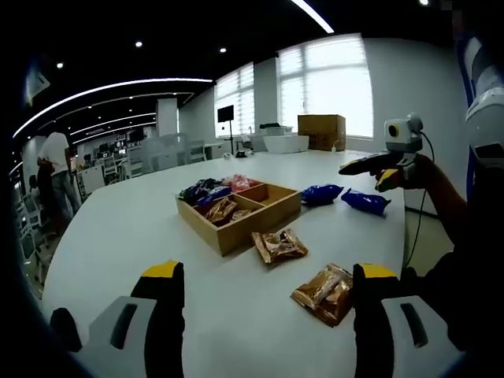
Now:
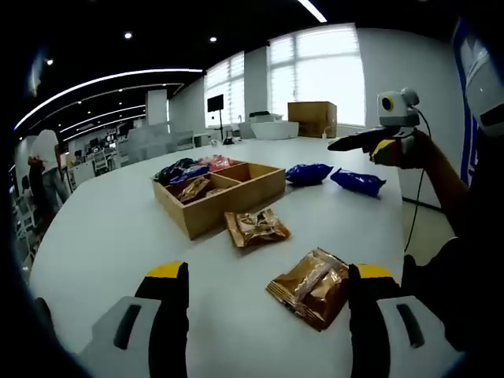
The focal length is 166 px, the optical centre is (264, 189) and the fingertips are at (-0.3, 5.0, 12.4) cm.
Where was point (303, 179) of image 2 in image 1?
[317, 200]
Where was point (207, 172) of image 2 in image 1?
[230, 193]
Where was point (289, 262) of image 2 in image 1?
[308, 274]
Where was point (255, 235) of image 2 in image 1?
[280, 252]
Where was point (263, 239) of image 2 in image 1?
[286, 256]
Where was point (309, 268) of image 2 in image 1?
[324, 279]
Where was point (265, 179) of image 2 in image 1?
[285, 201]
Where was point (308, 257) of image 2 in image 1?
[323, 270]
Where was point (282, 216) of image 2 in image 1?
[299, 234]
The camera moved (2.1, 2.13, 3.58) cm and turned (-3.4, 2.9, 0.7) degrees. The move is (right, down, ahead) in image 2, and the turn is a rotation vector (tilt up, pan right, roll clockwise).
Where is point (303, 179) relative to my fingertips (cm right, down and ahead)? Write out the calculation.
Same point in image 1: (317, 200)
Lens distortion: small
Corrected for the turn = (317, 200) rotated by (3.4, -2.9, -0.7) degrees = (308, 189)
Parallax in y = 189 - 179 = 10 px
Pixels from centre = 189 - 189 = 0 px
Depth = (focal length × move down - pixels from centre × move ahead) / parallax = (166 × 2.13 - 0 × 3.58) / 10 = (353.58 - 0) / 10 = 353.58 / 10 = 35.4 cm
Right of the camera ≈ 8.4 cm
Down from the camera ≈ -2.0 cm
Offset = (right, down, depth) - fingertips = (8.4, -2.0, 35.4) - (-0.3, 5.0, 12.4) = (8.7, -7.0, 23.0) cm
Between the fingers? no
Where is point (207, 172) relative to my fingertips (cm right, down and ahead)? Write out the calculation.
Same point in image 1: (230, 193)
Lens distortion: too large to triangulate
Depth by eye ≈ 31.5 cm
Right of the camera ≈ -11.4 cm
Down from the camera ≈ -3.3 cm
Offset = (right, down, depth) - fingertips = (-11.4, -3.3, 31.5) - (-0.3, 5.0, 12.4) = (-11.1, -8.3, 19.1) cm
Between the fingers? no
